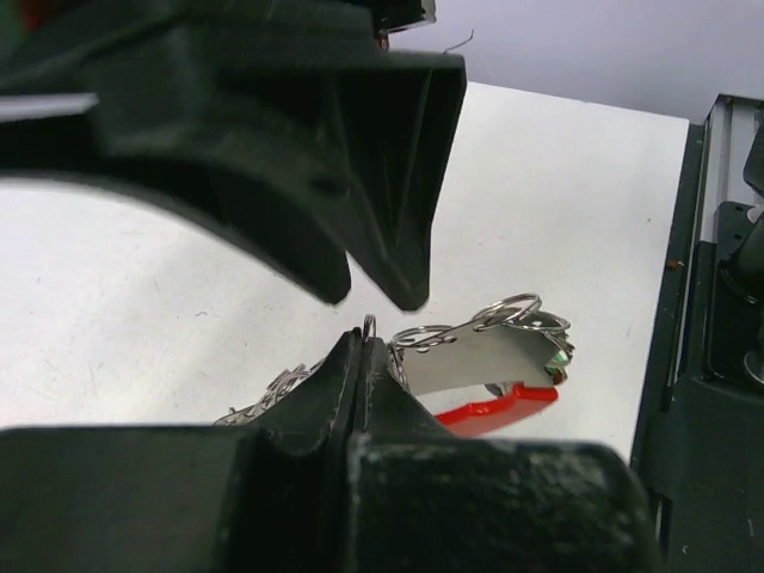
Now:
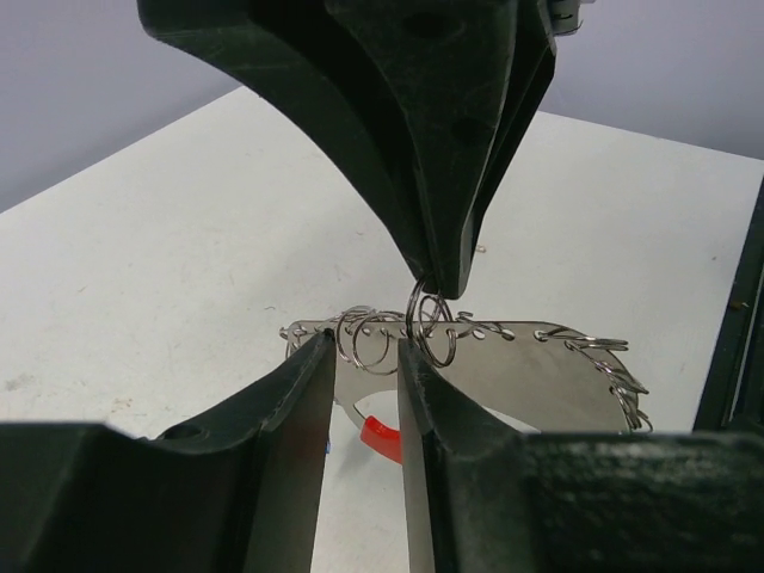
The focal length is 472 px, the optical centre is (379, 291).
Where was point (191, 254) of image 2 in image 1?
[109, 263]
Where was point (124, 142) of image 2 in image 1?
hidden
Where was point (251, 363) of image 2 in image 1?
[185, 376]
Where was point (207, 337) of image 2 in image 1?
[133, 353]
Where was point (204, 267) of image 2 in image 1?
[125, 276]
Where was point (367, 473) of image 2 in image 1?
hidden
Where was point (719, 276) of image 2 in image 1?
[654, 237]
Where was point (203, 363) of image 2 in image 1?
[131, 382]
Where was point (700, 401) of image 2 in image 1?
[647, 364]
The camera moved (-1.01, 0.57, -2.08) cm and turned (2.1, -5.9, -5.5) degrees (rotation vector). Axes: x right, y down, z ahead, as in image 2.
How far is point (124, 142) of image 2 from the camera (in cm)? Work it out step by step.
In image 1: hidden, so can't triangulate
Estimated depth: about 64.3 cm
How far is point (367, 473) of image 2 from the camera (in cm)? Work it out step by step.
In image 1: hidden, so can't triangulate
Estimated depth: about 30.4 cm
